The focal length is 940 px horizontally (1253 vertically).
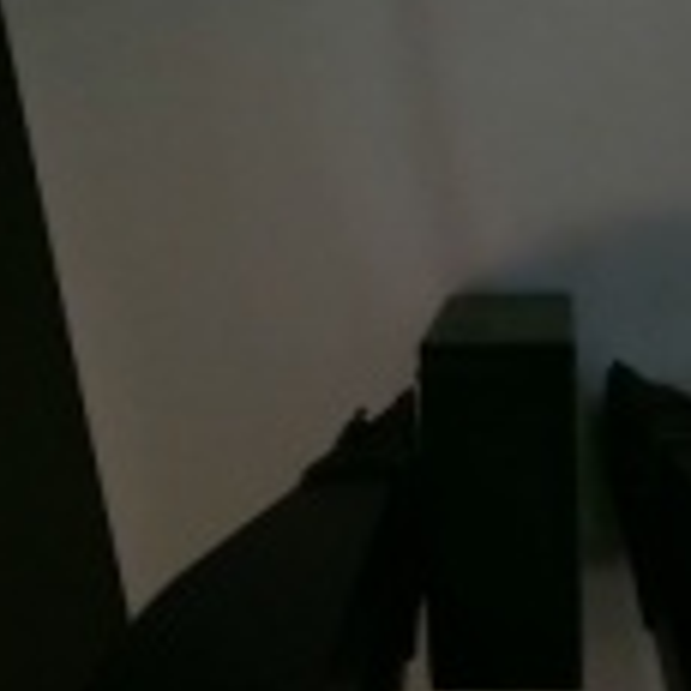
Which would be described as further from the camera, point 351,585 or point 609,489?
point 609,489

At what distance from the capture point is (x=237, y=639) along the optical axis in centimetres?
8.4

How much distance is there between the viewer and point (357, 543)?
0.098 metres

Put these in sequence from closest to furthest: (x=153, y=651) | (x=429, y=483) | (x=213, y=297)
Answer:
(x=153, y=651), (x=429, y=483), (x=213, y=297)

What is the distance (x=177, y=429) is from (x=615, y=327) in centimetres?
7.5

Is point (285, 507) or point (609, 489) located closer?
point (285, 507)

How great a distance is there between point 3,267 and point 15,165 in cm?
1.3

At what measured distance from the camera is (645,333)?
0.146m

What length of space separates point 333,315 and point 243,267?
1.6 centimetres

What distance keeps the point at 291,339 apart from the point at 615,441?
56 millimetres

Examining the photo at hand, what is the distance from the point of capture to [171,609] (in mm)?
89

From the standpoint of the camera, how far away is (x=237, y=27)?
15.4 centimetres

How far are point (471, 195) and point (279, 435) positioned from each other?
0.148ft

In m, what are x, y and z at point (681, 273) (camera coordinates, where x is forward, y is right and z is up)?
(0.144, 0.053, 0.009)

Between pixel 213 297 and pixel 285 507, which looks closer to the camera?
pixel 285 507

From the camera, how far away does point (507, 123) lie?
0.146 m

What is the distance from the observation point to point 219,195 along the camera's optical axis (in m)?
0.159

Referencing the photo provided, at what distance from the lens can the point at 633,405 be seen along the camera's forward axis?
0.413ft

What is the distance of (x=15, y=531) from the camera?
0.176 metres

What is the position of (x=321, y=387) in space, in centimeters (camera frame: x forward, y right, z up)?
(16.0, -0.4, -0.5)

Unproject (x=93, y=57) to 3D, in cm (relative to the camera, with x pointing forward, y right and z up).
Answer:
(16.0, -4.1, 3.5)

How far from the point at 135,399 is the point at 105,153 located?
31 mm

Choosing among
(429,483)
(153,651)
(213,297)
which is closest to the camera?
(153,651)
